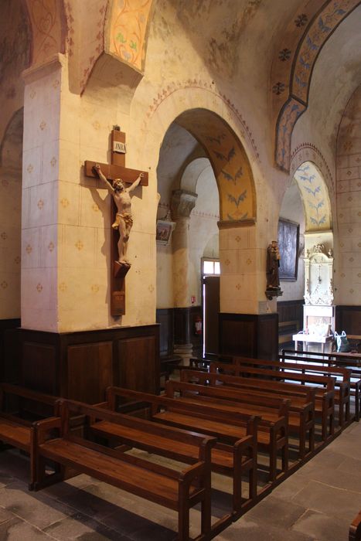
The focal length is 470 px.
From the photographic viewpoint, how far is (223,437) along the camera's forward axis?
431cm

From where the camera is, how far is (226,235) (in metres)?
8.41

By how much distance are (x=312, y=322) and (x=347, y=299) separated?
1.08m

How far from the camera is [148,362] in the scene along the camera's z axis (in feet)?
18.7

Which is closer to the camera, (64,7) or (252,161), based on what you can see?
(64,7)

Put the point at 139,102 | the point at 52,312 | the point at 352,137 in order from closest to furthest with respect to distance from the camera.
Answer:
the point at 52,312 < the point at 139,102 < the point at 352,137

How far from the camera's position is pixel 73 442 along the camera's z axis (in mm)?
4191

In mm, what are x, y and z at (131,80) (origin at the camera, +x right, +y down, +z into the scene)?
(-557, -2172, 5332)

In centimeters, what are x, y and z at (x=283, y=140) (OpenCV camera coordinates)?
(195, -247, 883)

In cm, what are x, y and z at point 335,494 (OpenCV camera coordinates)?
(137, 197, 410)

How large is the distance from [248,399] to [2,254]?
12.6ft

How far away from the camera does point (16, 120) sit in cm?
638

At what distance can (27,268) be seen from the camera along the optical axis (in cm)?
516

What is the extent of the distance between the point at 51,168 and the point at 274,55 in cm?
541

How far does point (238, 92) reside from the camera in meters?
7.79

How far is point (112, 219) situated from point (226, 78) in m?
3.70

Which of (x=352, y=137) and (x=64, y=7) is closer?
(x=64, y=7)

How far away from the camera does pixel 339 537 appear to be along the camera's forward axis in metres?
3.38

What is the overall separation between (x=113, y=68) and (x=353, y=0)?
206 inches

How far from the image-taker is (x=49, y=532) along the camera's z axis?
11.0ft

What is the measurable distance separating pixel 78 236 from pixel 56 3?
2.53m

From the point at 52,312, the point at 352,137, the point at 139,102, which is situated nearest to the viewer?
the point at 52,312

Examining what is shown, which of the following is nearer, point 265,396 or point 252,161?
point 265,396
